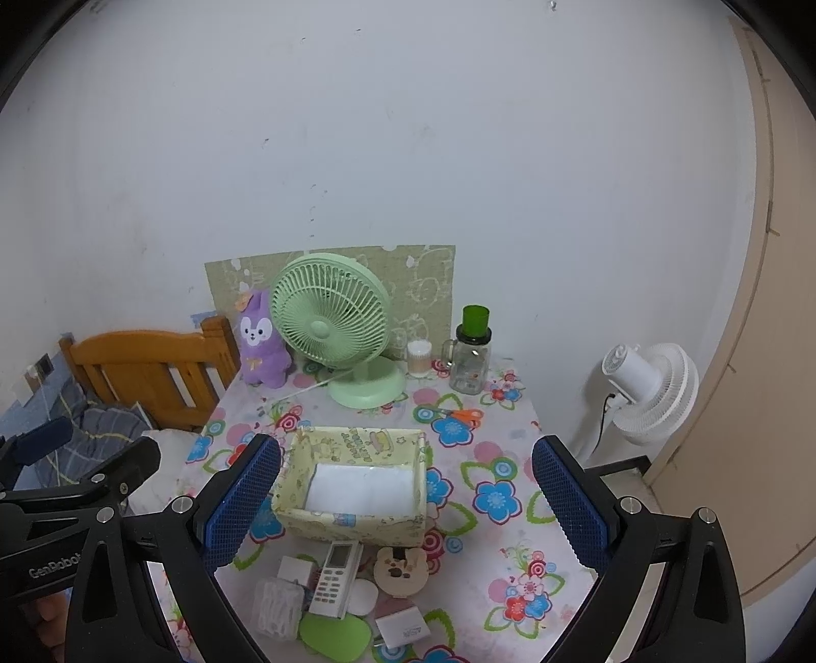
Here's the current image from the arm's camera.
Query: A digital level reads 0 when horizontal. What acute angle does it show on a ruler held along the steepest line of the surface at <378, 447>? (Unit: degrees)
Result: 83°
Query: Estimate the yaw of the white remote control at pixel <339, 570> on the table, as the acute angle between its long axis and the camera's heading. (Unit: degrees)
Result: 9°
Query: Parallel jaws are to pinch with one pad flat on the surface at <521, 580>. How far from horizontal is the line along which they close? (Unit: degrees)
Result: 90°
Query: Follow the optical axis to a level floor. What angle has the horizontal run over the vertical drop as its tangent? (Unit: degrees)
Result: 60°
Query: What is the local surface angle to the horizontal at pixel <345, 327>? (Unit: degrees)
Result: 82°
